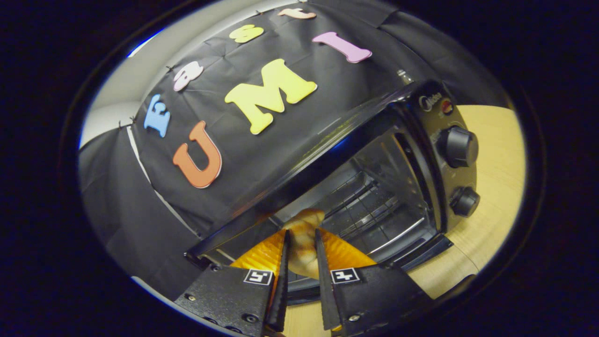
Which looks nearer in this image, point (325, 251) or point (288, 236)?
point (325, 251)

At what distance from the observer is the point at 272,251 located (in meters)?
0.096

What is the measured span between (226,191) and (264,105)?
474 millimetres

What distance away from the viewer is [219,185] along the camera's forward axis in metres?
0.642

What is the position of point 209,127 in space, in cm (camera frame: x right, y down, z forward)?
(-43.2, -23.9, 59.5)

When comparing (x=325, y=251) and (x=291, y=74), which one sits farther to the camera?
(x=291, y=74)

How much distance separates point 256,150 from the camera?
609mm

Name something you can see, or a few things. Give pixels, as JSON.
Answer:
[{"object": "electric oven", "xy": [374, 187]}]

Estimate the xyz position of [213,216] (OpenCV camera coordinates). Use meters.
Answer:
(-0.469, 0.276, 0.681)

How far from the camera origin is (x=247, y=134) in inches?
23.55

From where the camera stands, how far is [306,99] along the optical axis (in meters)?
0.560

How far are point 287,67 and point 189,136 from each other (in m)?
0.617

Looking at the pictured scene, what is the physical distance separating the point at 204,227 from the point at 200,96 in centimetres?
83.7

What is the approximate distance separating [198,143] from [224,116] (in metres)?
0.204

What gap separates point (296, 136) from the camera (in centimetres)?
59.0

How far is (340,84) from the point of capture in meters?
0.527

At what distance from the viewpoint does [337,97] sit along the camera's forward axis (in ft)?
1.785

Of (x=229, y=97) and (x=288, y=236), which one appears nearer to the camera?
(x=288, y=236)
